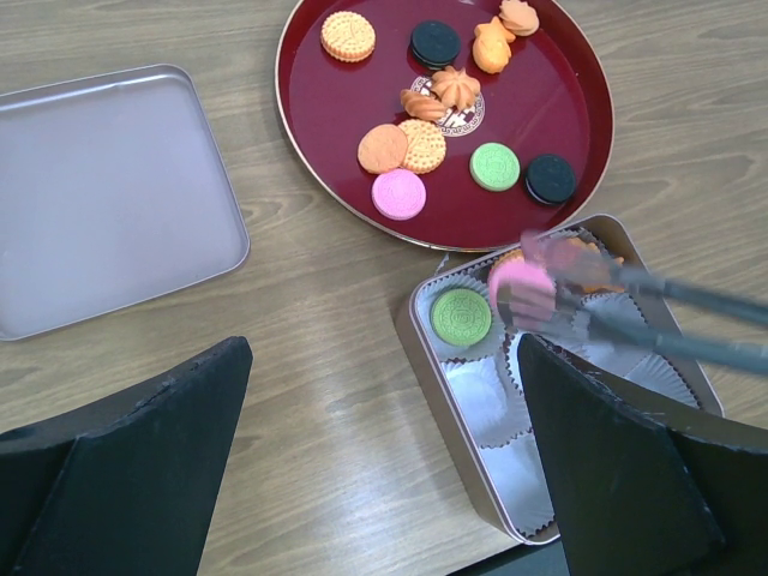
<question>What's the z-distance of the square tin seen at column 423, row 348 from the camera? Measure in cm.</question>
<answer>Approx. 31.3 cm.</answer>
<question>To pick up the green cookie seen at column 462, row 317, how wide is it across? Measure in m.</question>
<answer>Approx. 0.046 m.</answer>
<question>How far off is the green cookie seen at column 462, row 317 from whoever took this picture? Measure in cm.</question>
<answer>Approx. 35.4 cm.</answer>
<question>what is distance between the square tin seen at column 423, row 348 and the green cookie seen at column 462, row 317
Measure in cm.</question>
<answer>Approx. 5.6 cm.</answer>
